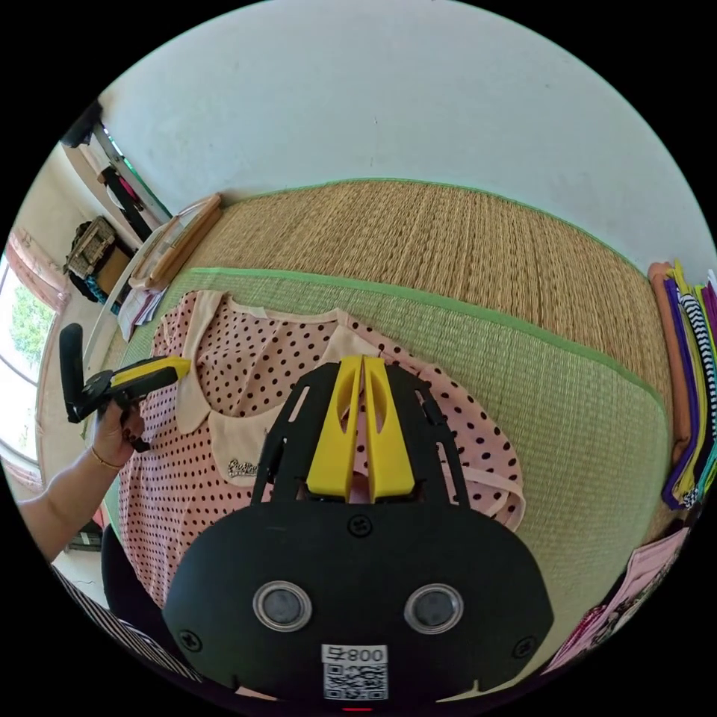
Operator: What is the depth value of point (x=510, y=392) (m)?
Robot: That's 0.153 m.
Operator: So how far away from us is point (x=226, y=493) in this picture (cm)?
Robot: I'd estimate 17.2 cm.
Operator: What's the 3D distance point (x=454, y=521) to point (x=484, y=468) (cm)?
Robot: roughly 11.9 cm
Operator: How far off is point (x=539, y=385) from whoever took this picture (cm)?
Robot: Its depth is about 14.8 cm.
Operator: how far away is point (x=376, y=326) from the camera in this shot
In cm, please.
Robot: About 20.1 cm.
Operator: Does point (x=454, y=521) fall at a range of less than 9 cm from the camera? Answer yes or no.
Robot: yes
